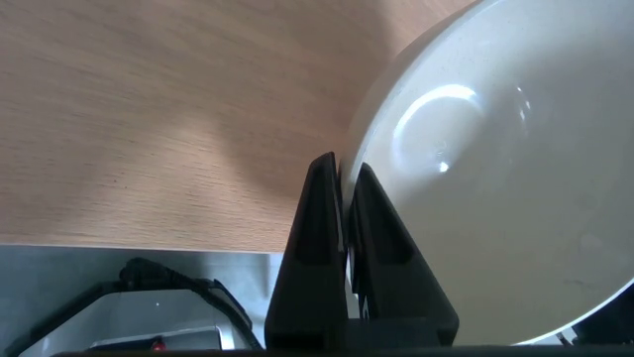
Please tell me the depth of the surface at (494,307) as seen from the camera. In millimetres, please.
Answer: 159 millimetres.
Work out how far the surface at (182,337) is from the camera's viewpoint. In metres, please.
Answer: 0.693 metres.
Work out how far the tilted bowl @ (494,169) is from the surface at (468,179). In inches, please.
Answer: 0.6 inches.
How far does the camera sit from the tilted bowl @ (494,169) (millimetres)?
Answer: 169 millimetres.
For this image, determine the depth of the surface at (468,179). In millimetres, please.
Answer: 171 millimetres.
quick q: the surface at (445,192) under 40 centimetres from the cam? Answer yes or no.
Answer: Yes.
